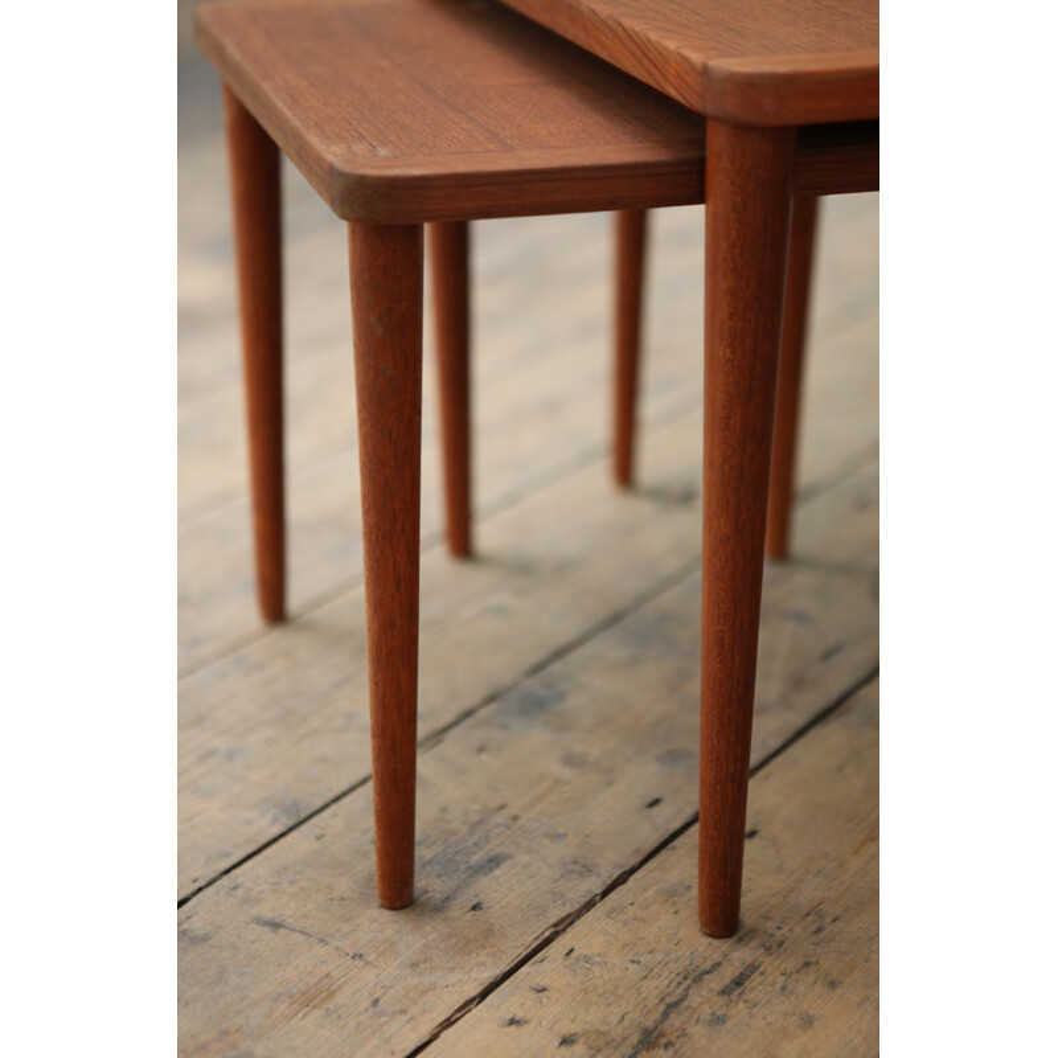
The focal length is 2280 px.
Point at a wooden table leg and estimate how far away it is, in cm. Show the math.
Position in the image: (738, 478)
Edges: (718, 934), (751, 134)
Size in the image = sqrt((751 - 718)^2 + (934 - 134)^2) = 801 px
Physical size ≈ 40.0 cm
Depth = focal length * physical size / size in the image = 2280 * 40.0 / 801 = 113.9 cm
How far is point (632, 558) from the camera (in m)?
1.675
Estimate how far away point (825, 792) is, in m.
1.365
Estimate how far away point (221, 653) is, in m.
1.531
